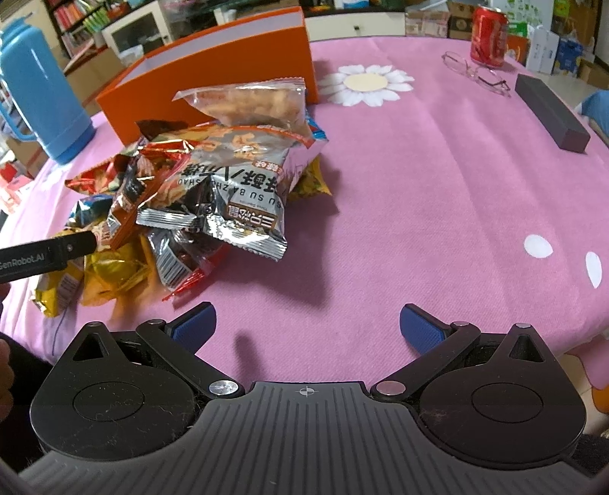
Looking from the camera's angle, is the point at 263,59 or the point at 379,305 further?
the point at 263,59

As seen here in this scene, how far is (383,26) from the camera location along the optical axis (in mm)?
1210

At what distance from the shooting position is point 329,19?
3.934 feet

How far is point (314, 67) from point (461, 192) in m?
0.323

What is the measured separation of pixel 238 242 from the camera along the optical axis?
140 mm

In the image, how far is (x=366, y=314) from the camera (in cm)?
17.0

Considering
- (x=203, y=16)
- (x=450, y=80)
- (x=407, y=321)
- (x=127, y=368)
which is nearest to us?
(x=127, y=368)

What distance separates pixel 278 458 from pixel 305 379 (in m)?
0.122

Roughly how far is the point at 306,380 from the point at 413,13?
1725mm

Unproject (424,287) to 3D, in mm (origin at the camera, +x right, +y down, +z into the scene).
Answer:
(75, 32, 173)

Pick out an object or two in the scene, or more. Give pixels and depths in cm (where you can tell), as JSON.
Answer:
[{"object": "dark oblong case", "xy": [551, 112]}, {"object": "red drink can", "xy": [488, 36], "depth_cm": 30.9}, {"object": "tablecloth", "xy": [418, 182], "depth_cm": 22.4}, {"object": "orange box", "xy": [213, 64], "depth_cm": 26.1}]

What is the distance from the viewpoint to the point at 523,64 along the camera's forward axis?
1153 millimetres

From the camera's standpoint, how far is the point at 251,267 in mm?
203

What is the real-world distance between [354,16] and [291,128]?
1.507 meters

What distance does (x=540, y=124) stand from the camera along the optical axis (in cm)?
25.7

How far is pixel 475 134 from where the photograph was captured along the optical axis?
0.830 ft

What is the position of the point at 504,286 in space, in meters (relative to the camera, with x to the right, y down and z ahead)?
(0.134, 0.033, 0.161)

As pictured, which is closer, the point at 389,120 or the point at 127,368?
the point at 127,368
